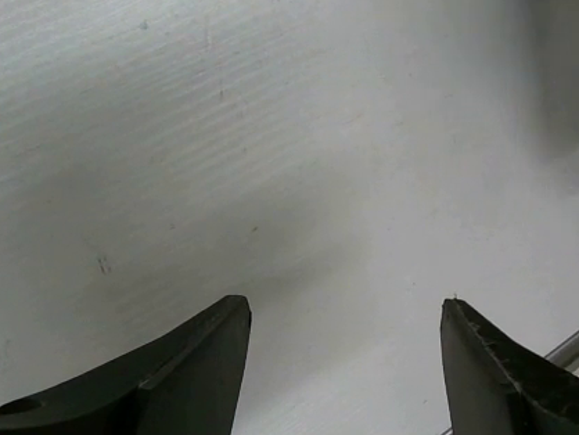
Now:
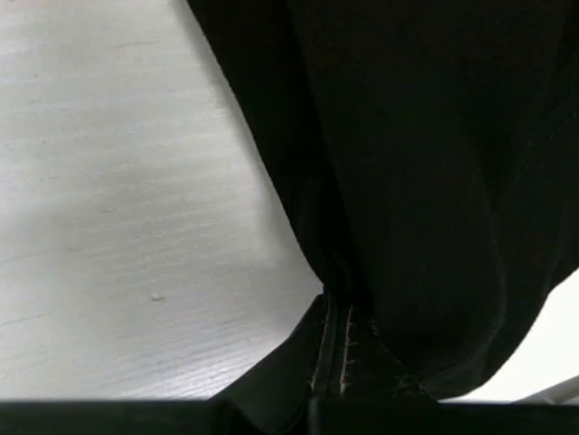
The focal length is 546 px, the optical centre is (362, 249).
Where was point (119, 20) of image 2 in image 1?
out of view
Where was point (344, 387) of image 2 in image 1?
on the gripper
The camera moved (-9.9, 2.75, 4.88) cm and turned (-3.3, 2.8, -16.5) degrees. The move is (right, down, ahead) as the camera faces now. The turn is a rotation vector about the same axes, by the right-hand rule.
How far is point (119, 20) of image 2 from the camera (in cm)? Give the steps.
In image 1: out of view, so can't triangulate
Depth ≈ 10.8 cm
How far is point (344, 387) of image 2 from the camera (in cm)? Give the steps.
In image 1: it moves with the camera, so can't triangulate
Depth ≈ 8.5 cm
